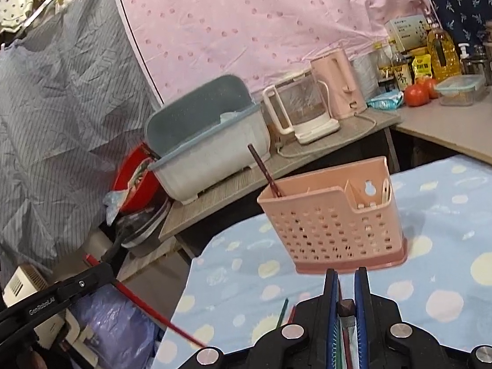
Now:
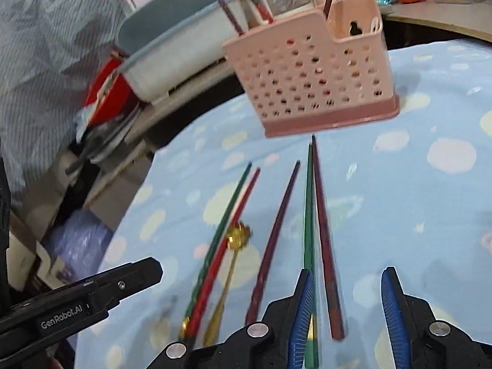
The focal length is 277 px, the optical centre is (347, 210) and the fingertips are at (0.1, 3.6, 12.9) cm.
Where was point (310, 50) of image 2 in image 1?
[334, 217]
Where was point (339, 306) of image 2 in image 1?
out of view
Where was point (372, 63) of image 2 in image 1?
[384, 226]
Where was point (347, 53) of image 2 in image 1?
[364, 220]
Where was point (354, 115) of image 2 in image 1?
[370, 263]
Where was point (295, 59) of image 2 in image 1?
[322, 222]
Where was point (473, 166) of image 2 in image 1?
[459, 314]
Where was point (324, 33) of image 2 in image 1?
[345, 205]
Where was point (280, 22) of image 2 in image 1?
[308, 192]
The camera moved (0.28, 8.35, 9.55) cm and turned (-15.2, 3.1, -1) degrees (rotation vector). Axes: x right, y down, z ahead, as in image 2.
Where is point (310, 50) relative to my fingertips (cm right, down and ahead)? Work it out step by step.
Same point in image 1: (334, 217)
Lens distortion: too large to triangulate
Depth ≈ 26.0 cm
Right of the camera ≈ -4.0 cm
Down from the camera ≈ -17.3 cm
From the fingertips = (right, down, depth) - fingertips = (-4.0, -17.3, 26.0) - (0.1, 3.6, 12.9) = (-4.1, -20.9, 13.1) cm
Between the fingers? no
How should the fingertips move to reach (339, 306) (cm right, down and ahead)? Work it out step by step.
Same point in image 1: out of view, so can't triangulate
Depth ≈ 17.6 cm
Right of the camera ≈ -0.5 cm
Down from the camera ≈ 6.4 cm
From the fingertips = (right, down, depth) - fingertips = (-0.5, 6.4, 17.6) - (0.1, 3.6, 12.9) = (-0.6, 2.8, 4.7) cm
Between the fingers? no
